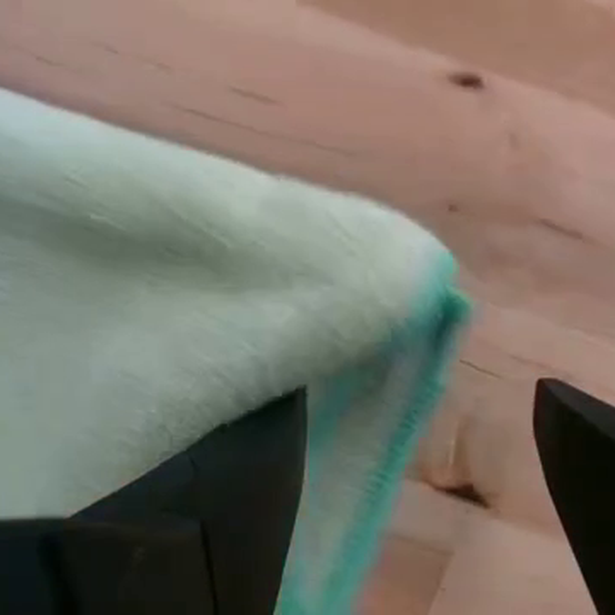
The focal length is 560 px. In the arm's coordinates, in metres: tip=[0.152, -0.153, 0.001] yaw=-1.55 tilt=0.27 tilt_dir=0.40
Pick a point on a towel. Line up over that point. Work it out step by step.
Towel: pixel (93, 284)
Where the gripper would land: (426, 386)
Error right in the image: about -0.072 m
Error up in the image: about 0.023 m
Image right, in the arm's axes = (cos(yaw), sin(yaw)) = (cos(-1.55), sin(-1.55)) = (0.021, -1.000)
Image up, in the arm's axes = (-sin(yaw), cos(yaw)) = (1.000, 0.021)
Move = error right * image right + error up * image up = -0.072 * (0.021, -1.000) + 0.023 * (1.000, 0.021) = (0.021, 0.072) m
New position = tip + move = (0.152, -0.153) + (0.021, 0.072) = (0.173, -0.081) m
Distance to move = sqrt(0.021^2 + 0.072^2) = 0.075 m
Already lined up (within 0.02 m)? 0.075 >= 0.02, so no
